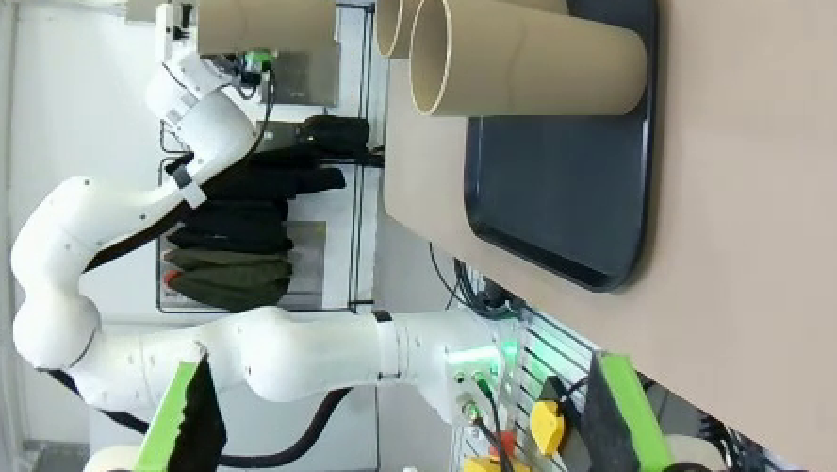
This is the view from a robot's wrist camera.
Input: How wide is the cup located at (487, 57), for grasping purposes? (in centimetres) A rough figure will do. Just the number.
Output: 7
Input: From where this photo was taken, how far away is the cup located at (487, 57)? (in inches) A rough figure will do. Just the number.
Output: 17
